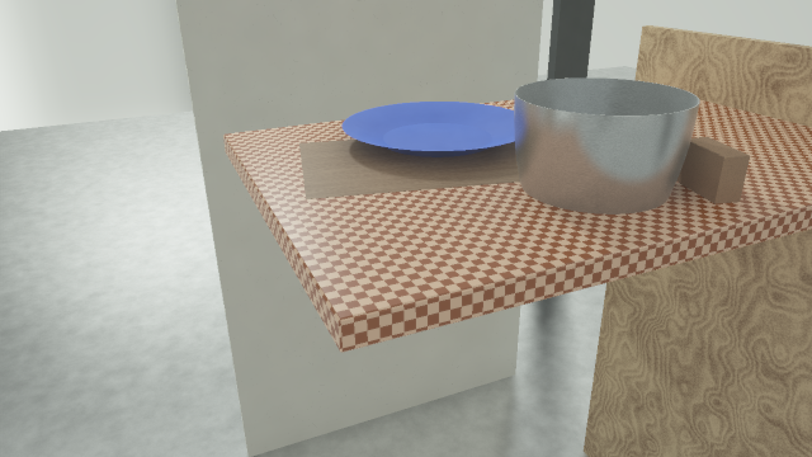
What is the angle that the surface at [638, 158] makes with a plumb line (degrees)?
roughly 5°
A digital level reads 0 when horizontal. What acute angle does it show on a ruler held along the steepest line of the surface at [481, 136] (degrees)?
roughly 1°
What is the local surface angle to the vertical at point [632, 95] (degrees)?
roughly 2°
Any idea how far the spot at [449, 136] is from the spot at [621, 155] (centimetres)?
roughly 31.9 cm
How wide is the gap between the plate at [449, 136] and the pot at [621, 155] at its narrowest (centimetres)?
roughly 3.5 cm
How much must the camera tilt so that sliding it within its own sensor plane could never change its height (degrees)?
roughly 66°
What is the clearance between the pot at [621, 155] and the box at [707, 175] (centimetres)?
roughly 1.0 cm
